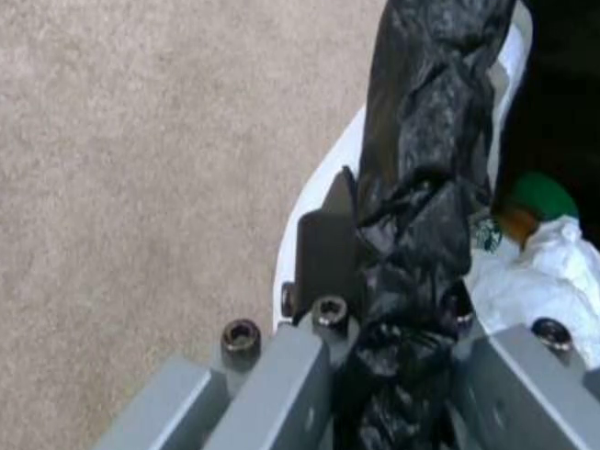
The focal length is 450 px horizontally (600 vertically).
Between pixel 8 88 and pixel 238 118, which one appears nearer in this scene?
pixel 8 88

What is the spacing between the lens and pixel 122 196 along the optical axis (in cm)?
46.8

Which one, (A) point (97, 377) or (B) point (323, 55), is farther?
(B) point (323, 55)

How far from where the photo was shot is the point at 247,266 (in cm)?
49.4

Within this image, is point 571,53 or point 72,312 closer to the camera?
point 571,53

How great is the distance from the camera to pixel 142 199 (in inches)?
18.70

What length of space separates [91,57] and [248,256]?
0.255 meters

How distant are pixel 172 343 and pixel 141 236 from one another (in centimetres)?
8.8

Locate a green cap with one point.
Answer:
(544, 195)

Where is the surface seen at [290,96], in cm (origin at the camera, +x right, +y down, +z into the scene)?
(-1.2, -13.3, 61.7)

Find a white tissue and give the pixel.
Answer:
[565,283]

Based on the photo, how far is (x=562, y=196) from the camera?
0.221 metres

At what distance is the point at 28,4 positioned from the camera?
0.533 meters

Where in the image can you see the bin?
(433, 77)

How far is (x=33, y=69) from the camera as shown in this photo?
49.8 centimetres

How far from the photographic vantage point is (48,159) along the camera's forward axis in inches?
18.05

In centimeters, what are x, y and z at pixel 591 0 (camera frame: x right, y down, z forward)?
(11.6, -6.7, 17.0)

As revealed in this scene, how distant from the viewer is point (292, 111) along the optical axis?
0.608m

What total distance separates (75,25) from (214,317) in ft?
1.041

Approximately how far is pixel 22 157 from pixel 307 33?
0.401 m
